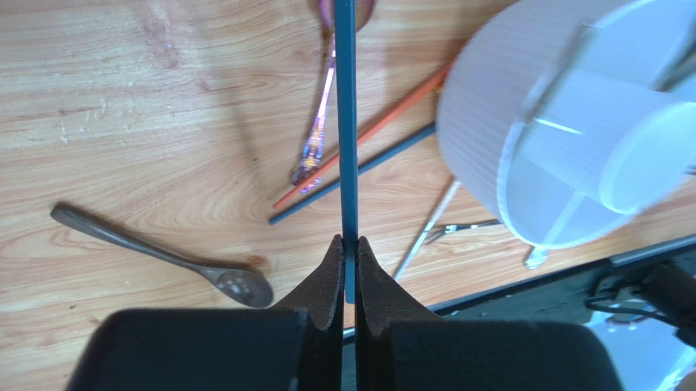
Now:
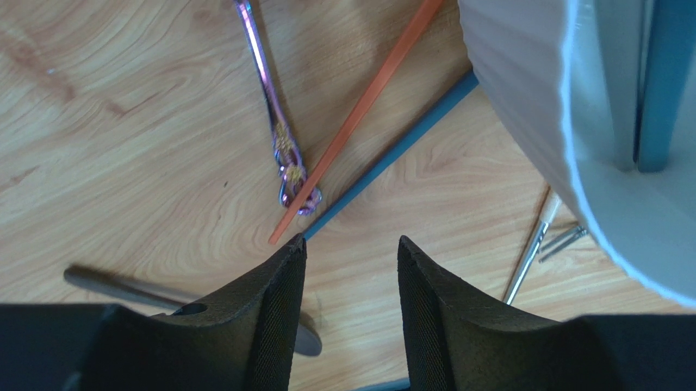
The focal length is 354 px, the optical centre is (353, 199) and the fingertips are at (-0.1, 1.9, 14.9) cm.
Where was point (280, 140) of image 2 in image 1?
[312, 139]
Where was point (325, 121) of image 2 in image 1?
[342, 135]
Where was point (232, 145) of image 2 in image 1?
[275, 134]
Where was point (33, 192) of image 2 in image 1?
[73, 127]
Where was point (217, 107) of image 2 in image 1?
[278, 107]
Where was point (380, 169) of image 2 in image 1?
[360, 172]
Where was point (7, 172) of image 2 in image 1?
[59, 103]
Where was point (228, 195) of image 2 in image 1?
[252, 168]
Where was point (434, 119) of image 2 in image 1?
[399, 150]
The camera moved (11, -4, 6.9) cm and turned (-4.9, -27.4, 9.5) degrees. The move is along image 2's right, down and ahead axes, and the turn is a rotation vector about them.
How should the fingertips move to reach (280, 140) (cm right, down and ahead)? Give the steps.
Same point in image 1: (312, 139)
Lens distortion: small
Corrected for the turn = (312, 139) rotated by (4.9, 27.4, -9.5) degrees = (474, 96)
Parallax in x = 474 − 280 = 194 px
Pixels from centre = 474 − 353 = 121 px
Depth = (focal length × move right − pixels from centre × move ahead) / parallax = (354 × 11 − 121 × 6.9) / 194 = (3894 − 834.9) / 194 = 3059.1 / 194 = 15.8 cm
Right of the camera = (x − centre x) × depth / focal length = (280 − 353) × 15.8 / 354 = -3.3 cm
Down from the camera = (y − centre y) × depth / focal length = (140 − 199) × 15.8 / 354 = -2.6 cm
From the fingertips = (right, down, depth) − fingertips = (-3.3, -2.6, 15.8) − (-0.1, 1.9, 14.9) = (-3.2, -4.5, 0.9) cm
Between the fingers? no
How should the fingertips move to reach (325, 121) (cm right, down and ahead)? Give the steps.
Same point in image 1: (342, 135)
Lens distortion: small
Corrected for the turn = (342, 135) rotated by (4.9, 27.4, -9.5) degrees = (508, 82)
Parallax in x = 508 − 325 = 183 px
Pixels from centre = 508 − 353 = 155 px
Depth = (focal length × move right − pixels from centre × move ahead) / parallax = (354 × 11 − 155 × 6.9) / 183 = (3894 − 1069.5) / 183 = 2824.5 / 183 = 15.4 cm
Right of the camera = (x − centre x) × depth / focal length = (325 − 353) × 15.4 / 354 = -1.2 cm
Down from the camera = (y − centre y) × depth / focal length = (121 − 199) × 15.4 / 354 = -3.4 cm
From the fingertips = (right, down, depth) − fingertips = (-1.2, -3.4, 15.4) − (-0.1, 1.9, 14.9) = (-1.1, -5.3, 0.5) cm
Between the fingers? no
